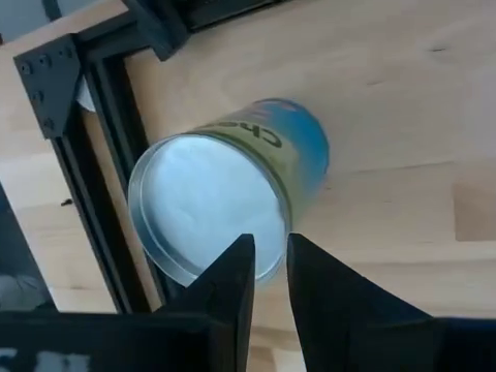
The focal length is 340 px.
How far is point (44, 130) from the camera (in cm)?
24.6
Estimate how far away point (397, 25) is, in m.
0.161
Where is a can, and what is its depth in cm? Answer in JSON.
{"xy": [226, 182], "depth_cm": 12.3}
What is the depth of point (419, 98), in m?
0.168
